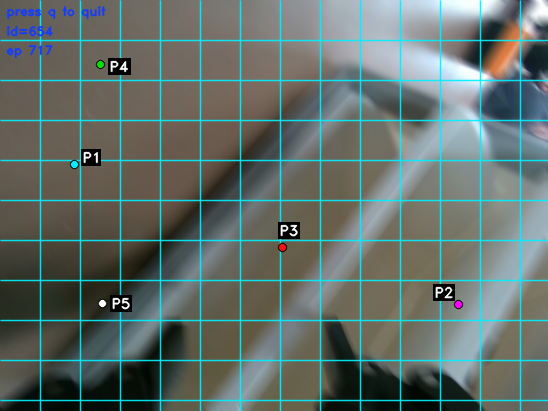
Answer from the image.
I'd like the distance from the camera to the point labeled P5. 18.2 centimetres
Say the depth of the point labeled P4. 11.1 centimetres
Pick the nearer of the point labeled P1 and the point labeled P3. the point labeled P1
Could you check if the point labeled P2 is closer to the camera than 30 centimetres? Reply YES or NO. YES
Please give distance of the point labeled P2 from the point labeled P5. 18.9 centimetres
